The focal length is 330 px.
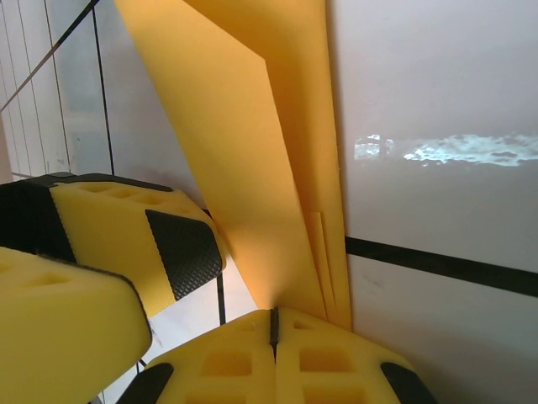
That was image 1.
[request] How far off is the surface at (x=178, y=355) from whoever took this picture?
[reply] roughly 0.066 metres
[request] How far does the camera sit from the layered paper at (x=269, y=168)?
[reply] roughly 0.078 metres
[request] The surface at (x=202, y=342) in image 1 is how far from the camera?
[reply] roughly 0.071 metres
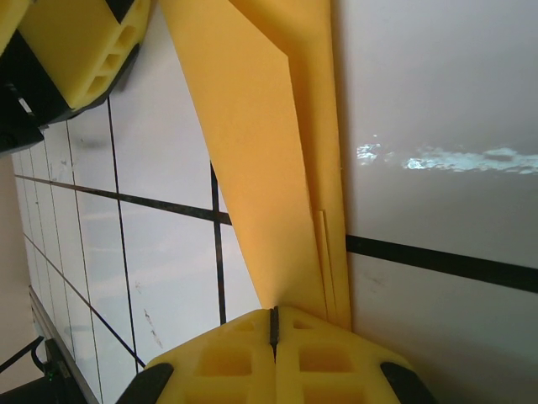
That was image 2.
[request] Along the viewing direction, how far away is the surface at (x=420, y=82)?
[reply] roughly 0.061 metres
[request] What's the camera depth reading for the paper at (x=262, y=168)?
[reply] roughly 0.087 metres
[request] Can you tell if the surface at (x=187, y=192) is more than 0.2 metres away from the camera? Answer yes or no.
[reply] no
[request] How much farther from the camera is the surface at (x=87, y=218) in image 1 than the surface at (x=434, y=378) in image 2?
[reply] 0.037 metres
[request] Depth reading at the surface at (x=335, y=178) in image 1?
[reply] roughly 0.074 metres
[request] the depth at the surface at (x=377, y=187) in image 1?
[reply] roughly 0.069 metres
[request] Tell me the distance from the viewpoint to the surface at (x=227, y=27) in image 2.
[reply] roughly 0.084 metres
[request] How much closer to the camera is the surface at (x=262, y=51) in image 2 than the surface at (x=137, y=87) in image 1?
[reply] 0.070 metres
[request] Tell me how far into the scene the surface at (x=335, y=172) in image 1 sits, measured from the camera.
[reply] roughly 0.073 metres
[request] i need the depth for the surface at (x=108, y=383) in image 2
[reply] roughly 0.270 metres
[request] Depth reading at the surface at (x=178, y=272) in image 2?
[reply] roughly 0.145 metres
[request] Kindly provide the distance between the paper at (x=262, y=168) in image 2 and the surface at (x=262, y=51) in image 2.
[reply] roughly 0.028 metres
